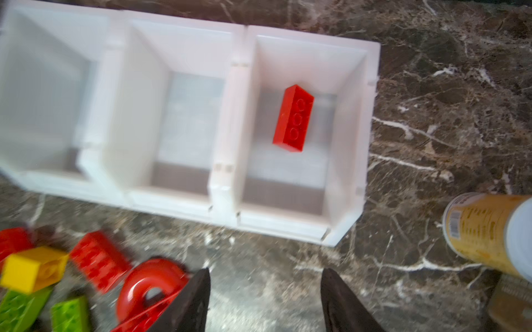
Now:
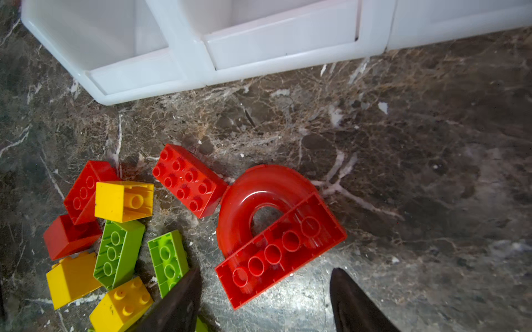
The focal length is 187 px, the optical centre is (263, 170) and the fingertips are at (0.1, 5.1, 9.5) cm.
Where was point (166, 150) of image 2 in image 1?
[86, 238]
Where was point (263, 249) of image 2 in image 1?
[145, 320]
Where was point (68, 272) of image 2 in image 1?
out of view
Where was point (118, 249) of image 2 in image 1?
[20, 311]
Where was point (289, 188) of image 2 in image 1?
[172, 279]
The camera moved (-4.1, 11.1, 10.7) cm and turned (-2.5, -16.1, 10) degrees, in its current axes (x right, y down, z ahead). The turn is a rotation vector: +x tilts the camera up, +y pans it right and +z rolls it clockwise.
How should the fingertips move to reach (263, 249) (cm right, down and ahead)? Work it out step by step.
Match in image 1: (145, 320)
Lens distortion: small, but non-square pixels can throw off triangulation
Estimated depth: about 13.3 cm
Right of the camera: about 0.0 cm
Down from the camera: about 5.3 cm
Offset = (right, down, depth) - fingertips = (0.0, 5.3, 13.3) - (0.1, 5.1, 9.5) = (-0.1, 0.2, 3.8) cm
Is that point where the fingertips would close? no
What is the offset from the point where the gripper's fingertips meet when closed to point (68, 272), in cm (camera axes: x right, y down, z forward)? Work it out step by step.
Match in image 1: out of view, so can't triangulate
Estimated depth: about 20.0 cm
Right of the camera: about -21.0 cm
Down from the camera: about 10.2 cm
Offset = (right, down, depth) - fingertips = (-21.0, 10.2, 20.0) - (0.1, 5.1, 9.5) = (-21.1, 5.1, 10.5) cm
Is that point where the fingertips would close? no
